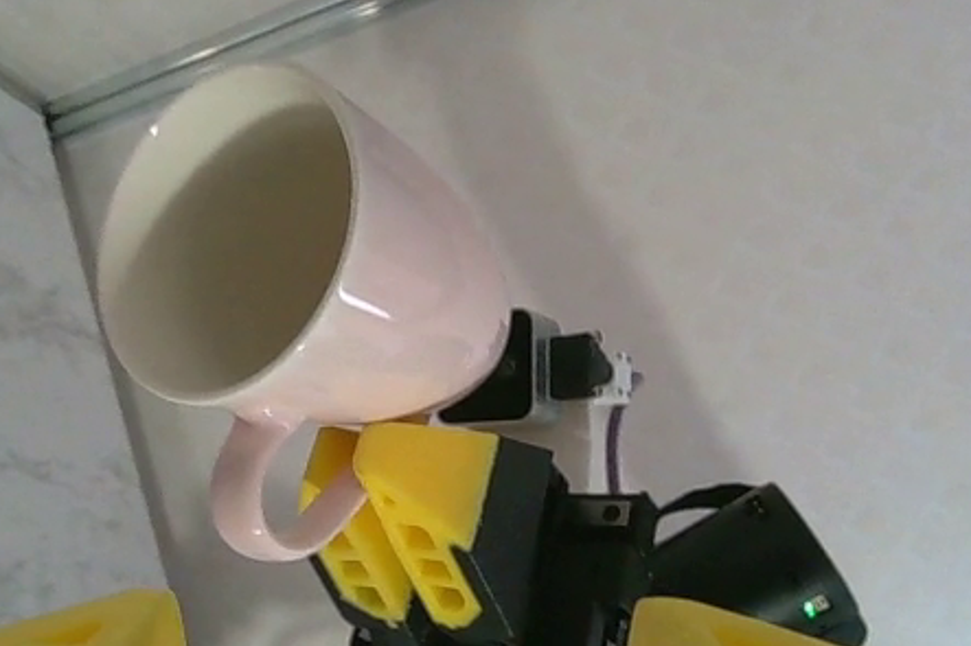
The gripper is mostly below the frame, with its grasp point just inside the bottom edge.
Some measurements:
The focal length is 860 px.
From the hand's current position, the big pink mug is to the left.
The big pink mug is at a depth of nine inches.
